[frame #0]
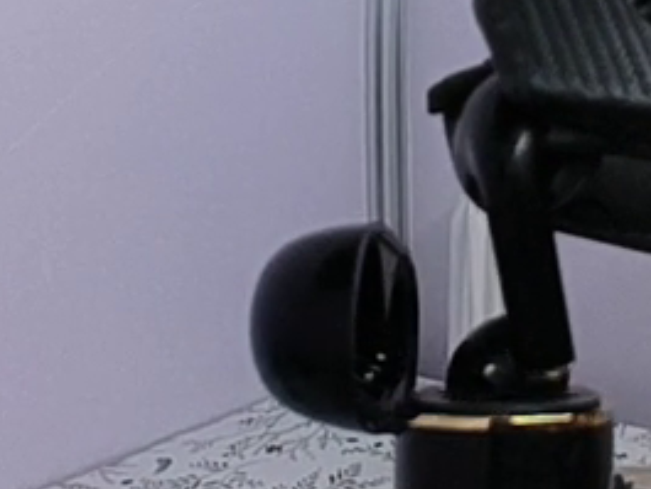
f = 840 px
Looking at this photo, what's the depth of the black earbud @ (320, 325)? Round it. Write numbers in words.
eight centimetres

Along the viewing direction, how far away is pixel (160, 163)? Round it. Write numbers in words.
sixty-seven centimetres

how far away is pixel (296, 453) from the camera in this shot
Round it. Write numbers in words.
sixty-seven centimetres

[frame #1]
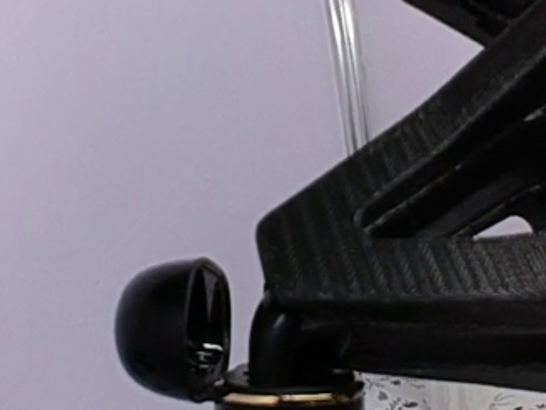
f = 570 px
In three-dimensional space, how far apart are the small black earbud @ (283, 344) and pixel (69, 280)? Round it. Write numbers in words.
fifty-three centimetres

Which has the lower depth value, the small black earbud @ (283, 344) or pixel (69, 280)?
the small black earbud @ (283, 344)

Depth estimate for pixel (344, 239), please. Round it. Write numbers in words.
eight centimetres

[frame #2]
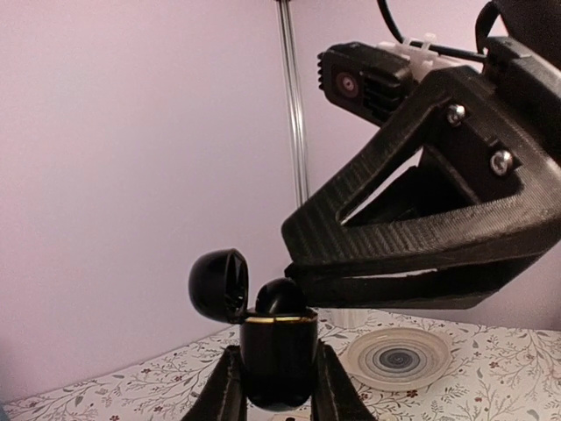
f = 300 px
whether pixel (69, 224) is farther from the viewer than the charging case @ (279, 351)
yes

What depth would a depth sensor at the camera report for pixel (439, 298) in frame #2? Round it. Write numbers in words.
nine centimetres

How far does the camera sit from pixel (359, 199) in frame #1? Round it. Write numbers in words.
eight centimetres

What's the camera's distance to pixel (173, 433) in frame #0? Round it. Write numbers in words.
seventy-one centimetres

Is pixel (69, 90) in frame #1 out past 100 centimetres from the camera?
no

